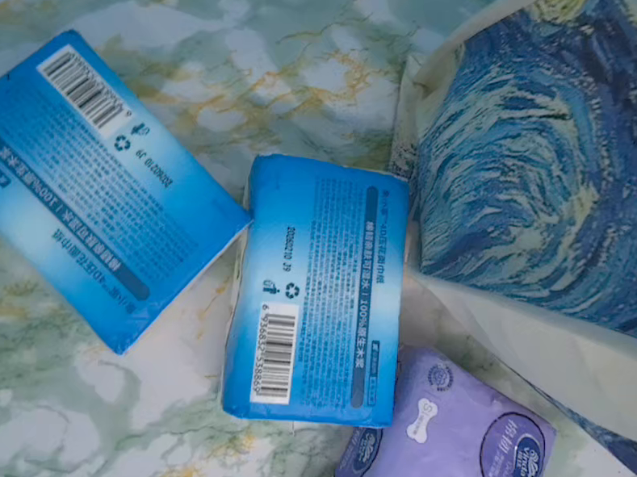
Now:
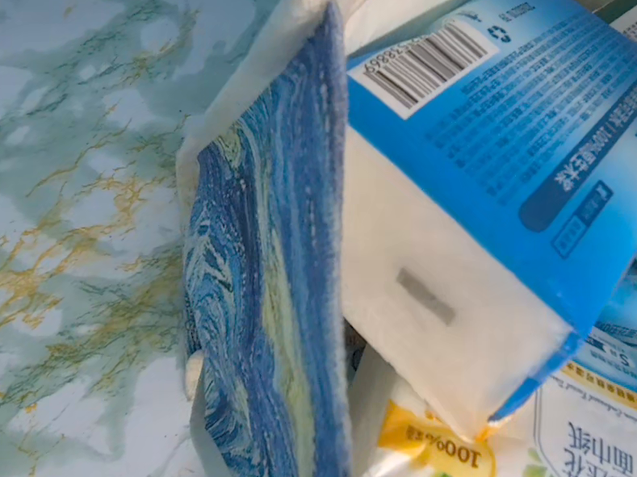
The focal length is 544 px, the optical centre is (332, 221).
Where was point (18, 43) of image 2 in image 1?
out of view
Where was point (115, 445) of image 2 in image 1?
hidden
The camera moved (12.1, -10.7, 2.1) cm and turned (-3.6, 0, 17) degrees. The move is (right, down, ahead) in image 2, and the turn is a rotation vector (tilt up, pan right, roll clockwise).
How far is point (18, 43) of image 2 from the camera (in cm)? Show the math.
Match in image 1: out of view, so can't triangulate
Estimated depth ≈ 36.3 cm
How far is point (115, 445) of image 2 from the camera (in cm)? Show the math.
Match in image 1: hidden, so can't triangulate
Estimated depth ≈ 33.4 cm
